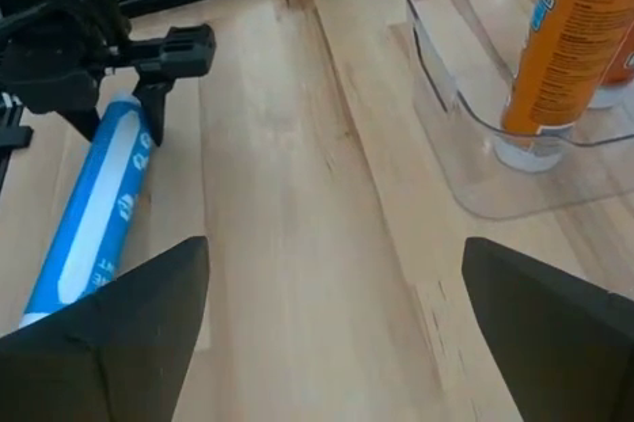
If this photo were cut into a left photo and a right photo, which one, right or left, would the blue tube mostly be missing from?
Options: right | left
right
Seen from the wrist camera, if the arm fetches the blue tube and brings it back to the gripper's starting point, is the trip out a move to the left?
Options: yes | no
yes
